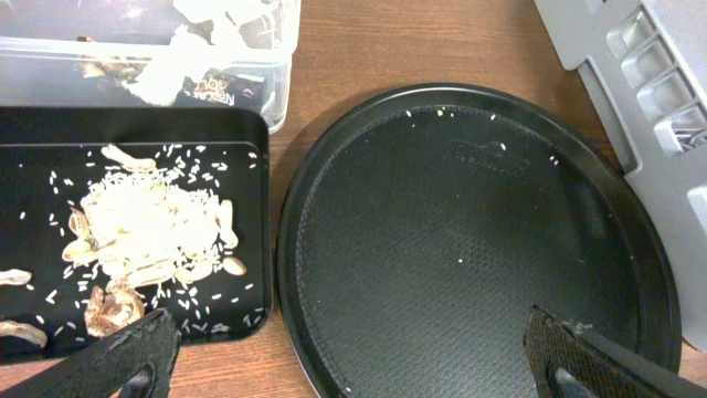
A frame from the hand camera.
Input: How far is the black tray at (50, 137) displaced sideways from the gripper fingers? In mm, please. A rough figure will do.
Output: Left by 255 mm.
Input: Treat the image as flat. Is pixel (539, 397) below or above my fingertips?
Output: Below.
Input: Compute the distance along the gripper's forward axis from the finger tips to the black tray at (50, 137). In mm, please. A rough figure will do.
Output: 220 mm.
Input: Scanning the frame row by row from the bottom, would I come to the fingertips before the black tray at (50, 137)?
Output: Yes.
